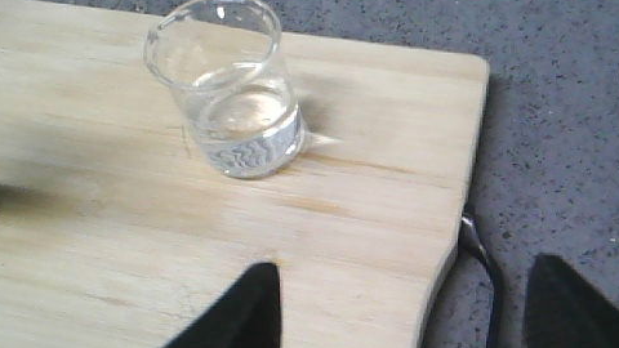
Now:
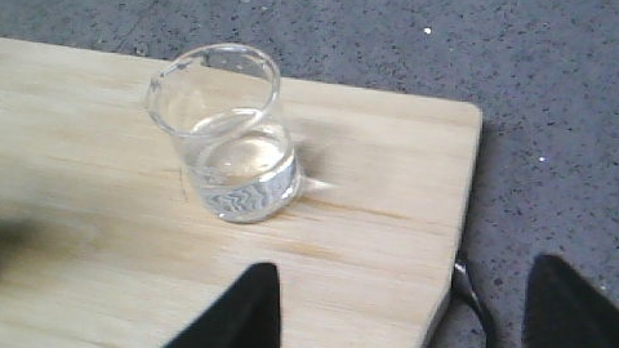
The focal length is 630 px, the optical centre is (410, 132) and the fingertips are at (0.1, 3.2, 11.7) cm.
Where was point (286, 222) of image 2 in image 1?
[291, 177]
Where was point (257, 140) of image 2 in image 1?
[259, 95]
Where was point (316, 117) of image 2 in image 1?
[319, 72]
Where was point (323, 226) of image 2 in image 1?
[328, 181]
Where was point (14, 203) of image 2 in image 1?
[17, 161]
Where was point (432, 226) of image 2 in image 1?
[439, 180]
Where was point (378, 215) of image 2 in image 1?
[384, 170]
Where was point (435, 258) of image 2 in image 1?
[442, 211]
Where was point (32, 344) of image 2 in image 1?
[37, 300]
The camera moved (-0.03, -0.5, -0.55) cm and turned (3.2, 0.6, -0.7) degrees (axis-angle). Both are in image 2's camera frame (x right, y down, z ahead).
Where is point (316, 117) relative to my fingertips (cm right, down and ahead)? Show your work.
Match in image 1: (319, 72)
Lens distortion: small
Corrected for the turn = (319, 72) rotated by (-3.2, -0.6, 0.7) degrees = (313, 106)
Shift in y = 106 − 117 = -11 px
Pixels from centre = 106 − 132 = -26 px
Depth = (focal length × move down − pixels from centre × move ahead) ÷ shift = (630 × (-0.5) − (-26) × (-0.55)) ÷ (-11) = (-315 − 14.3) ÷ (-11) = -329.3 ÷ (-11) = 29.9 cm
Right of the camera = (x − centre x) × depth ÷ focal length = (316 − 410) × 29.9 ÷ 630 = -4.5 cm
Down from the camera = (y − centre y) × depth ÷ focal length = (117 − 132) × 29.9 ÷ 630 = -0.7 cm
From the fingertips = (right, down, depth) − fingertips = (-4.5, -0.7, 29.9) − (0.1, 3.2, 11.7) = (-4.6, -3.9, 18.2) cm
Would closing now pinch that exact spot? no
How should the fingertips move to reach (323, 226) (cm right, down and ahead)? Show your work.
Match in image 1: (328, 181)
Lens distortion: small
Corrected for the turn = (328, 181) rotated by (-3.2, -0.6, 0.7) degrees = (320, 216)
Shift in y = 216 − 226 = -10 px
Pixels from centre = 216 − 132 = 84 px
Depth = (focal length × move down − pixels from centre × move ahead) ÷ shift = (630 × (-0.5) − 84 × (-0.55)) ÷ (-10) = (-315 − (-46.2)) ÷ (-10) = -268.8 ÷ (-10) = 26.9 cm
Right of the camera = (x − centre x) × depth ÷ focal length = (323 − 410) × 26.9 ÷ 630 = -3.7 cm
Down from the camera = (y − centre y) × depth ÷ focal length = (226 − 132) × 26.9 ÷ 630 = 4.0 cm
From the fingertips = (right, down, depth) − fingertips = (-3.7, 4.0, 26.9) − (0.1, 3.2, 11.7) = (-3.8, 0.8, 15.2) cm
Would closing now pinch that exact spot? no
